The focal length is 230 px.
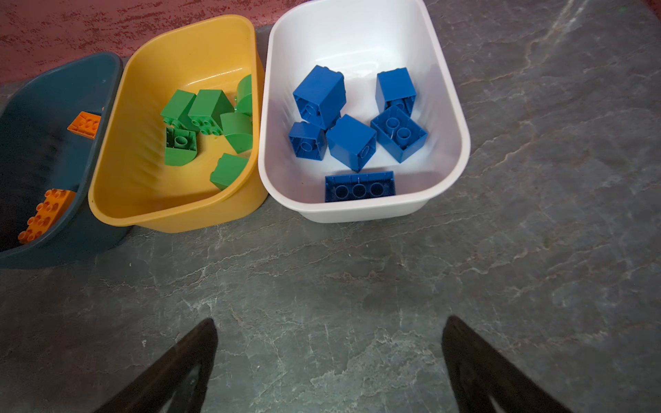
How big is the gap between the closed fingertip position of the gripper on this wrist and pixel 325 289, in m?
0.12

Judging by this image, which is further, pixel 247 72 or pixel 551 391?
pixel 247 72

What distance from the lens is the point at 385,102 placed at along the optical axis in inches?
9.28

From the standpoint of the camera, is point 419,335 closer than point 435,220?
Yes

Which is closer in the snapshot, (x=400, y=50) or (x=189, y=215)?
(x=189, y=215)

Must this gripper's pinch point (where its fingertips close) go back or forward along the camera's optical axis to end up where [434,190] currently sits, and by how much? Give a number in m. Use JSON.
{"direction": "forward", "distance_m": 0.064}

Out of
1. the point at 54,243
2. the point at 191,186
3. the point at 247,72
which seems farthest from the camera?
the point at 247,72

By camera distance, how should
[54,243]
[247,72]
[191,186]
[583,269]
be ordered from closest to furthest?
[583,269], [54,243], [191,186], [247,72]

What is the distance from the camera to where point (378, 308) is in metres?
0.20

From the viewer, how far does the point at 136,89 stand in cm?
28.2

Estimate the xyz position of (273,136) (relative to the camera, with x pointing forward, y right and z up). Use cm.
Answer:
(21.5, -4.9, 5.5)

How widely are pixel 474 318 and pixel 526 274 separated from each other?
0.06 meters

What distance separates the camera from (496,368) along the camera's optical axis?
0.213 ft

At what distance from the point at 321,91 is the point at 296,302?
17.8 centimetres

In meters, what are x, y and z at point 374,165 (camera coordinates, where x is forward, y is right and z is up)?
(0.243, 0.050, 0.034)

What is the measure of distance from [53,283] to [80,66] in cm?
25.4

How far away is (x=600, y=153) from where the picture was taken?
215 millimetres

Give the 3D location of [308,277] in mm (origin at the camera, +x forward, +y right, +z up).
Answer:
(215, -16, -67)

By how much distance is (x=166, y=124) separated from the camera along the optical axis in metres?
0.31

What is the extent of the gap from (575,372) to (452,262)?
0.10 metres

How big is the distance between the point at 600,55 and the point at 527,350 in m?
0.31

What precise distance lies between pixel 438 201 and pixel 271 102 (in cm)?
18.2

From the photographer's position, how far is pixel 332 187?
228 millimetres

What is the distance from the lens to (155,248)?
253 millimetres

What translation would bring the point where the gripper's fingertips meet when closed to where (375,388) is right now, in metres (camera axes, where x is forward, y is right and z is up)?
(0.081, 0.038, -0.083)

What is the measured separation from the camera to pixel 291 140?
241 millimetres

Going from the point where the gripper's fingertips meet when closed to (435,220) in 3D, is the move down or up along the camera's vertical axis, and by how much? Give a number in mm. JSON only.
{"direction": "up", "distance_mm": 33}
